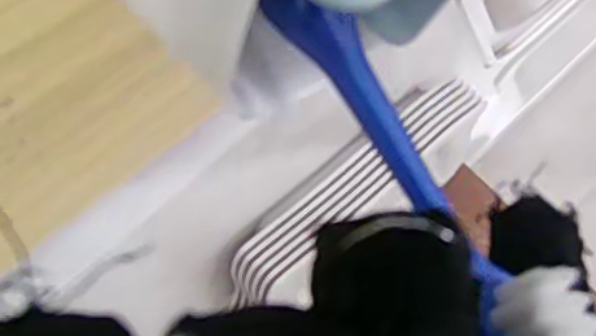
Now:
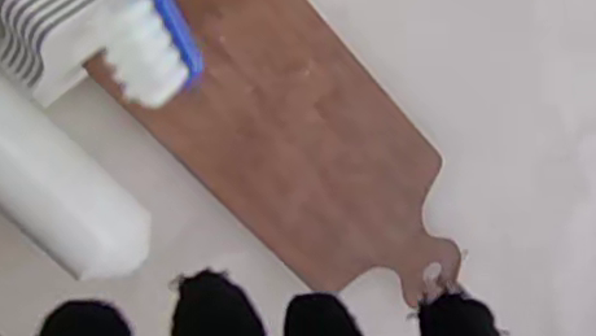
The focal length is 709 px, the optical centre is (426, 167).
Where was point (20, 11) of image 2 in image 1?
[248, 264]
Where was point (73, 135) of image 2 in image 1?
out of view
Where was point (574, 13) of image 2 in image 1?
out of view
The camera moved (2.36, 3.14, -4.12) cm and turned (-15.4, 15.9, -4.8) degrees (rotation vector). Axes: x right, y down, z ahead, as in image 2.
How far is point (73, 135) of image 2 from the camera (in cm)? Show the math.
In image 1: out of view, so can't triangulate
Depth by eye ≈ 48.9 cm
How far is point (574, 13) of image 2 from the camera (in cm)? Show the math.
In image 1: out of view, so can't triangulate
Depth by eye ≈ 70.3 cm
